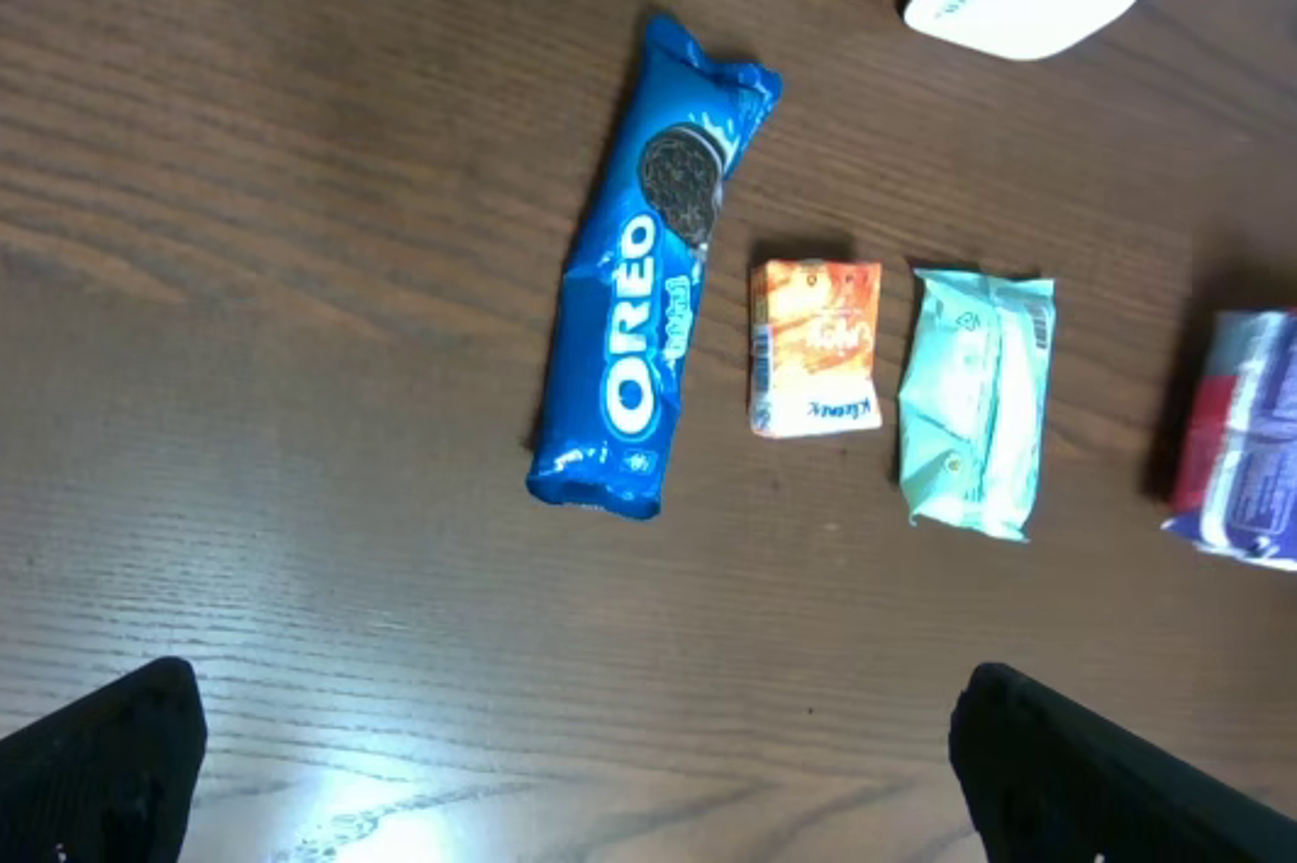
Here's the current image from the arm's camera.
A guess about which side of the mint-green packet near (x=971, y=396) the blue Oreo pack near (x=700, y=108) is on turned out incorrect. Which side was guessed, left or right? right
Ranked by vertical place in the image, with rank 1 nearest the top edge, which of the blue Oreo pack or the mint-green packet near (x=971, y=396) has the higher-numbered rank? the mint-green packet
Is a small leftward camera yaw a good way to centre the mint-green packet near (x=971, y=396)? no
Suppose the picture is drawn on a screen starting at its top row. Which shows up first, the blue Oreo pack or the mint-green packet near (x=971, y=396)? the blue Oreo pack
